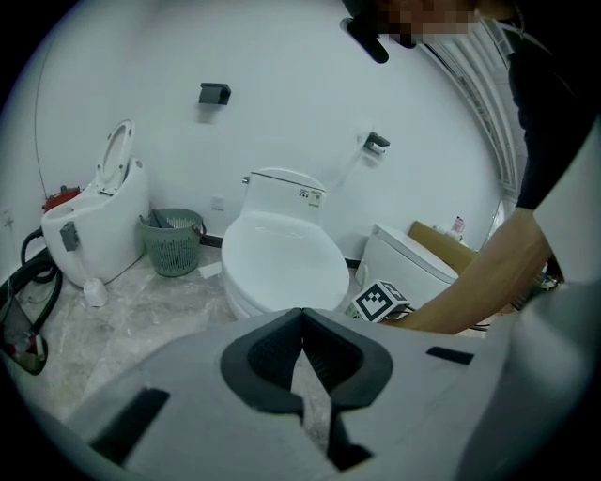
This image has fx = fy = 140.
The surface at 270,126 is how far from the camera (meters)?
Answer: It's roughly 0.757 m from the lens.
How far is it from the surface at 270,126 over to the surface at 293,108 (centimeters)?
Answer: Roughly 19.2 cm.
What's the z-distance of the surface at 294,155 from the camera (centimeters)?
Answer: Estimated at 86.6 cm.
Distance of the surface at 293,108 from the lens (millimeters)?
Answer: Close to 724 mm.
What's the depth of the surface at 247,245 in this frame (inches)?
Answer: Depth: 13.2 in.
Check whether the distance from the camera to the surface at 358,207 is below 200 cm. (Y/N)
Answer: Y
